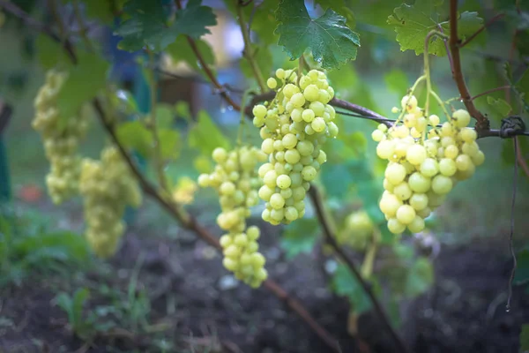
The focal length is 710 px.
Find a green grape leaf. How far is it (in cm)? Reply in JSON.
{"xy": [423, 25], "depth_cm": 84.1}
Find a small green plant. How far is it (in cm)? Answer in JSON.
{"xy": [76, 311], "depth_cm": 126.0}
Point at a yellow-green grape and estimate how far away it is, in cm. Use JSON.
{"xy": [293, 141], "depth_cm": 81.6}
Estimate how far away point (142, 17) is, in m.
0.96
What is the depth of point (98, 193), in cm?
147.1
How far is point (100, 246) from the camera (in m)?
1.52
